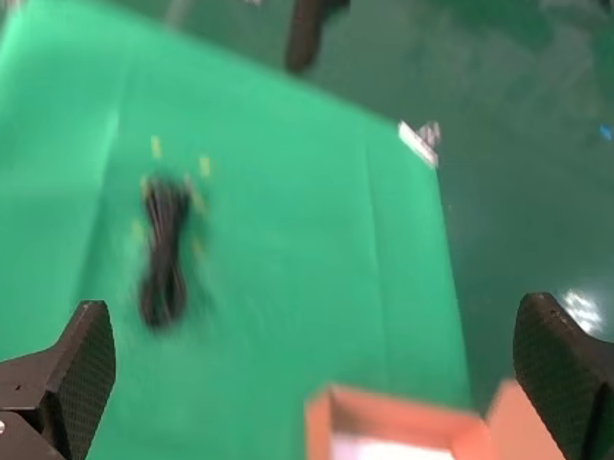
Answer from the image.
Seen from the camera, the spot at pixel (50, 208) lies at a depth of 61 centimeters.
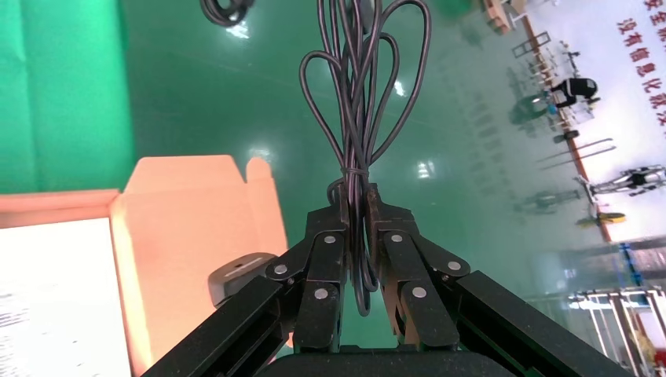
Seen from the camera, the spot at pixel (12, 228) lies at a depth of 39 centimeters.
